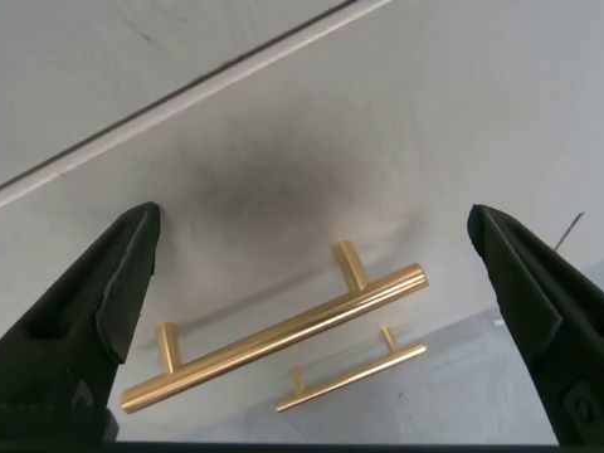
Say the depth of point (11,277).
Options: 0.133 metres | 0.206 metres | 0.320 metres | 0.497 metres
0.133 metres
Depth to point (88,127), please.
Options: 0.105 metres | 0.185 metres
0.105 metres
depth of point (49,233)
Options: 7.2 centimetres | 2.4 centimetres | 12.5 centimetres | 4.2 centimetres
12.5 centimetres
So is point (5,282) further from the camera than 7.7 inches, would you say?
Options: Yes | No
No
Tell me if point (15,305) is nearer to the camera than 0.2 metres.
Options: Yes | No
Yes
